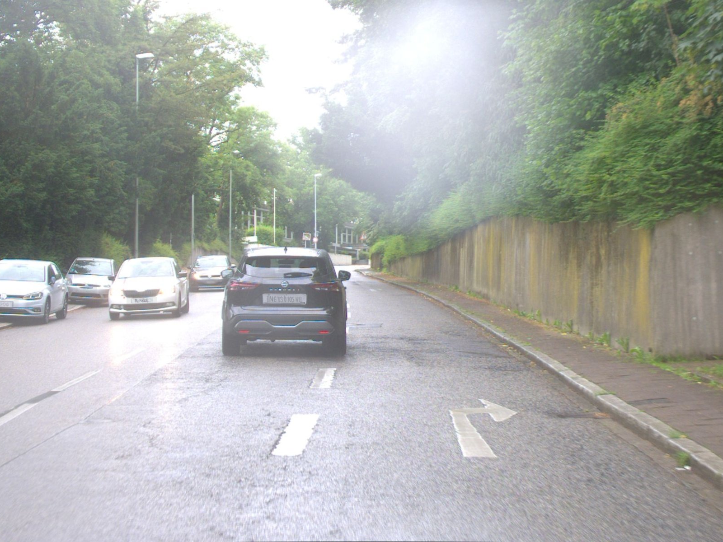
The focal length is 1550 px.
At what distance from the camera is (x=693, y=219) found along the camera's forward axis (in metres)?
19.5

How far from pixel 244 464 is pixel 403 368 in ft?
31.0

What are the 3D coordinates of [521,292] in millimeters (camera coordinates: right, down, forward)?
(4052, 524, 39258)

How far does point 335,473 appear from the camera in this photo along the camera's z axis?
10.6 metres

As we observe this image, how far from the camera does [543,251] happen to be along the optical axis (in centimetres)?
3456

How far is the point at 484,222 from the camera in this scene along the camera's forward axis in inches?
1938

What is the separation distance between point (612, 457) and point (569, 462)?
486 millimetres

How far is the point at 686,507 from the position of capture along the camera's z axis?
9407 mm

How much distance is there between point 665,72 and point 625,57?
0.65 m

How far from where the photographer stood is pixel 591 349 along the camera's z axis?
23.1 m

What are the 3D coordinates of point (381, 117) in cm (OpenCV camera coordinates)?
(95, -729, 7407)

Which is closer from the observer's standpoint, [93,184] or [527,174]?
[527,174]

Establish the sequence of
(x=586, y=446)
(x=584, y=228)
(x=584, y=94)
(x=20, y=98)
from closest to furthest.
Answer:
(x=586, y=446), (x=584, y=94), (x=584, y=228), (x=20, y=98)

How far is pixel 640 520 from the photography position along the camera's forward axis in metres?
8.97

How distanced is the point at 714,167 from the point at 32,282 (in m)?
20.5

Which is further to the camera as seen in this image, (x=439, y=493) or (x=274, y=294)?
(x=274, y=294)

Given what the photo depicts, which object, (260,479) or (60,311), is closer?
(260,479)

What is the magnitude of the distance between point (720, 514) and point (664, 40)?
14009mm

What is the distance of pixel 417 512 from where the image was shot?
904 centimetres

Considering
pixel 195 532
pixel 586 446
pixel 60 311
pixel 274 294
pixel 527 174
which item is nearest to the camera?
pixel 195 532

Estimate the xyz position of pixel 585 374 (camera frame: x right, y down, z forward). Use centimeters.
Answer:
(268, 123, 1851)

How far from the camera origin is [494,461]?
1120cm

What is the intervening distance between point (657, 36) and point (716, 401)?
370 inches
